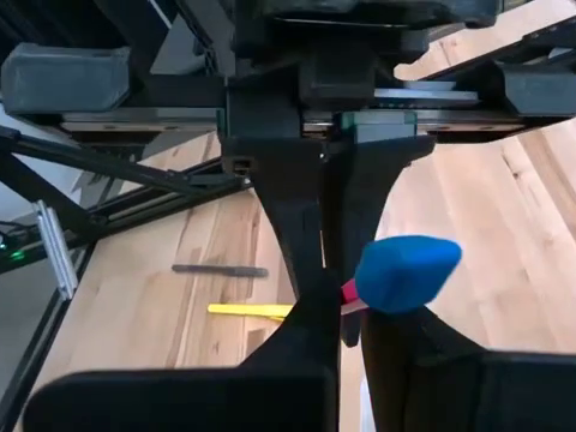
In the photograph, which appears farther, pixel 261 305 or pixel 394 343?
pixel 261 305

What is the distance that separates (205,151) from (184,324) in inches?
12.27

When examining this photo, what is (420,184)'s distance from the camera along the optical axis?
409 mm

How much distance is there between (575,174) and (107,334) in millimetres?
543

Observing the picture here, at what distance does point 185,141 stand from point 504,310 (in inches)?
23.39

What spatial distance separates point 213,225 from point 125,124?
0.403 m

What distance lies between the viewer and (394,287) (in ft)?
0.233

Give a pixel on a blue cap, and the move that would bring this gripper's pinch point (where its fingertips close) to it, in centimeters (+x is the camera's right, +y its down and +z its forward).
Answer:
[402, 274], offset (0.4, -0.8, -3.9)

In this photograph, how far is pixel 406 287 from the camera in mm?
71

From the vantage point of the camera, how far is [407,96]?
0.132 m

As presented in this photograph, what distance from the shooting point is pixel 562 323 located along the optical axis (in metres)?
0.269

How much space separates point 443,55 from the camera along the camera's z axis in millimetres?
514

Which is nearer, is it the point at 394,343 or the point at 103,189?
the point at 394,343

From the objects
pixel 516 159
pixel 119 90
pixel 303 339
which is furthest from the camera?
pixel 516 159

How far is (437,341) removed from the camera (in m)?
0.062

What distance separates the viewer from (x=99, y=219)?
0.637 metres

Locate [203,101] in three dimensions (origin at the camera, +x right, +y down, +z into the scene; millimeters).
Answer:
(-28, -38, 130)

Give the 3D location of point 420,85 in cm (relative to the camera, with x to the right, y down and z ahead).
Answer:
(4.7, -4.6, 13.5)
